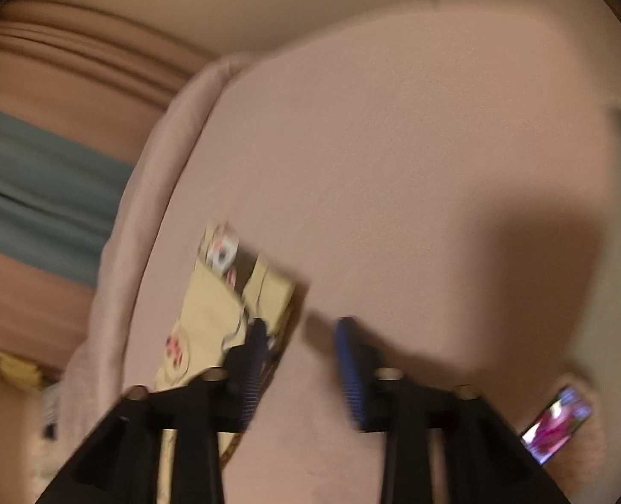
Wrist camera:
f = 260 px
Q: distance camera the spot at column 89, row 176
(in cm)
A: The depth is 95.7 cm.
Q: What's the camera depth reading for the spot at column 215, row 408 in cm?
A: 6.5 cm, roughly.
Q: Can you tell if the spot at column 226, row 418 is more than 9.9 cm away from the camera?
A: no
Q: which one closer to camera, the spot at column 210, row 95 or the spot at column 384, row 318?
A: The closer one is the spot at column 384, row 318.
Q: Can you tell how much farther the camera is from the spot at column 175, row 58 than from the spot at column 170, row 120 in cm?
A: 45.5 cm farther.
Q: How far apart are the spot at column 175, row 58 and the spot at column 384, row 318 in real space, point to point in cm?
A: About 154.5 cm apart.
